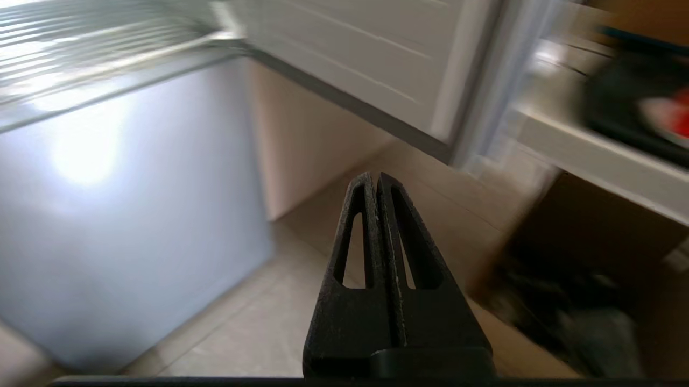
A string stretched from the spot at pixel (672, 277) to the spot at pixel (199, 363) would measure 132.4 centimeters.
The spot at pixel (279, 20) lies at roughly 49.3 centimeters from the camera.
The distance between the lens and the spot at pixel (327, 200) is 143.5 centimeters.
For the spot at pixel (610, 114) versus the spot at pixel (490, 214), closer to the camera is the spot at pixel (610, 114).
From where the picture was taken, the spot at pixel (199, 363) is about 99.3 centimeters away.
